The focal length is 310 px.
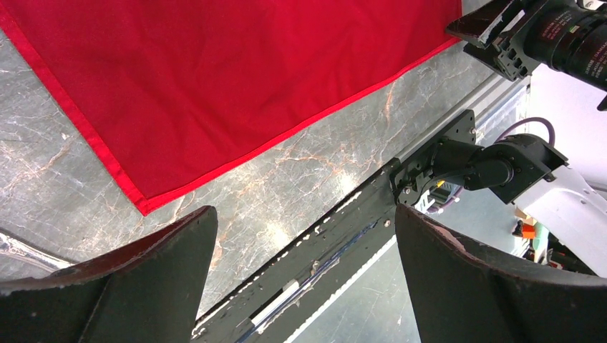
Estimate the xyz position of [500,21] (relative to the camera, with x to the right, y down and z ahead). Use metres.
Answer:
(0.218, -0.172, 0.348)

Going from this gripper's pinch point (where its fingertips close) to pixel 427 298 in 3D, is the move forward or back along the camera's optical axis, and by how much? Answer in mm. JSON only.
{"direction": "back", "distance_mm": 41}

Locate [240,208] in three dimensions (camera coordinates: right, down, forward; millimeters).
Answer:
(-68, 36, 312)

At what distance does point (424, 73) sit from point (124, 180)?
37.7cm

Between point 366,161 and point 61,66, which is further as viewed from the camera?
point 366,161

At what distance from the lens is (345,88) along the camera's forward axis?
34.6 centimetres

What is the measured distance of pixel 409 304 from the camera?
1.838ft

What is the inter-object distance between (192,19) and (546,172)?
0.39 meters

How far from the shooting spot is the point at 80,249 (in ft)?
0.79

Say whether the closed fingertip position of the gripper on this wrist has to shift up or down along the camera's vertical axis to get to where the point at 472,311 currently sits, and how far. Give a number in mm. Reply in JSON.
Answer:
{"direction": "down", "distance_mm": 17}

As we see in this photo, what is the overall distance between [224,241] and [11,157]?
0.17m

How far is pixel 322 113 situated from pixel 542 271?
282 millimetres

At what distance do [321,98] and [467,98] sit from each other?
0.29 meters

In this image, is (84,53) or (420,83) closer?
(84,53)

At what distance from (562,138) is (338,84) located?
1.834 feet

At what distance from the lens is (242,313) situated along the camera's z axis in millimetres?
348

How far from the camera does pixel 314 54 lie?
1.023ft

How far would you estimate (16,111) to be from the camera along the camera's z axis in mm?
197

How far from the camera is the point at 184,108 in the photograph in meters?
0.25

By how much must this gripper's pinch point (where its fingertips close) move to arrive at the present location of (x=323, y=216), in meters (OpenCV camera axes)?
(0.021, 0.035, 0.236)

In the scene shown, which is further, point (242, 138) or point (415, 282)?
point (242, 138)

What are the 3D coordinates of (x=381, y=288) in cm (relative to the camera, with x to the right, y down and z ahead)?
(11.8, 18.6, 49.4)

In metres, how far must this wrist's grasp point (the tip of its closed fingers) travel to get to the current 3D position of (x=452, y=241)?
0.07

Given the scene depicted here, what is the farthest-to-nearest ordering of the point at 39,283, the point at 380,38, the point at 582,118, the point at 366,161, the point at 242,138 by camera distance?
the point at 582,118
the point at 366,161
the point at 380,38
the point at 242,138
the point at 39,283

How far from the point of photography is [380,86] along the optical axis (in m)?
0.38

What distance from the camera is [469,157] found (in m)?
0.42

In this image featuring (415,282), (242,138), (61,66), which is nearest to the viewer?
(415,282)
